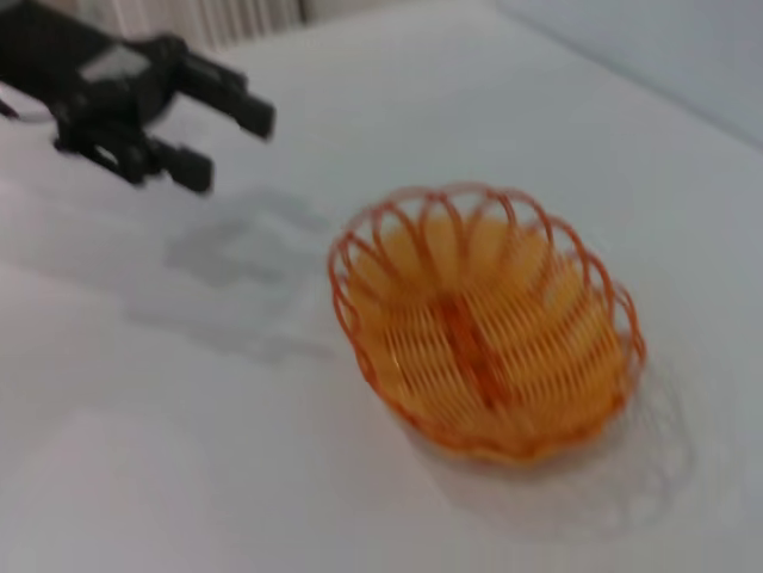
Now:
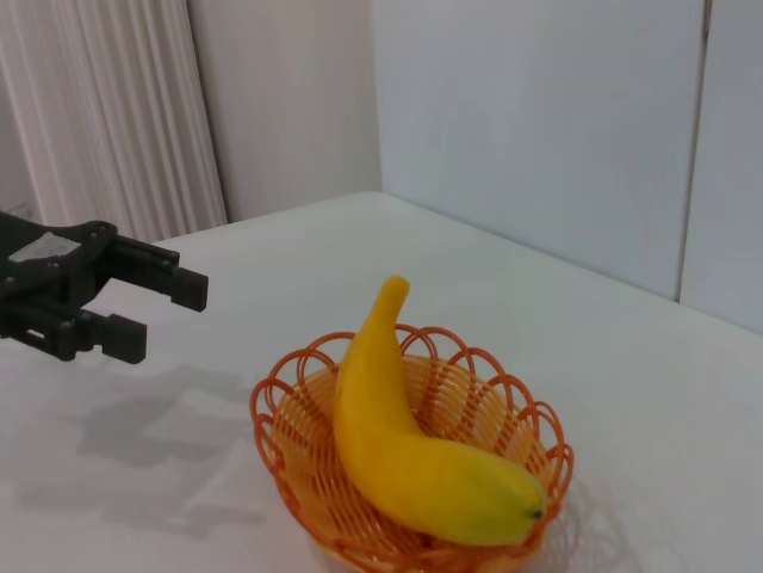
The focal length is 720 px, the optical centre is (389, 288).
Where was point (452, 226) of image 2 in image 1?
[543, 46]
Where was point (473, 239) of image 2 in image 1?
[565, 65]
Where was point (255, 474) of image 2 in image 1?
[329, 312]
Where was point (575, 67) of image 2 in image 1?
out of view
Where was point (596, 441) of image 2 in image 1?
[668, 314]
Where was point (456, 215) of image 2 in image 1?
[548, 32]
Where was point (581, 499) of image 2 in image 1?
[644, 373]
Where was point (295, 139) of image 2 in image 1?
out of view
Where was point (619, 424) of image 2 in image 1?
[694, 298]
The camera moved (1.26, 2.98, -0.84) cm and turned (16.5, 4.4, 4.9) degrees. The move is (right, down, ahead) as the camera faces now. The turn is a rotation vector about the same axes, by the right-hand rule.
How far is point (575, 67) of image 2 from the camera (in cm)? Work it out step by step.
In image 1: out of view, so can't triangulate
Depth ≈ 51.8 cm
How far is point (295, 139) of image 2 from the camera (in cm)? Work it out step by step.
In image 1: out of view, so can't triangulate
Depth ≈ 108.2 cm
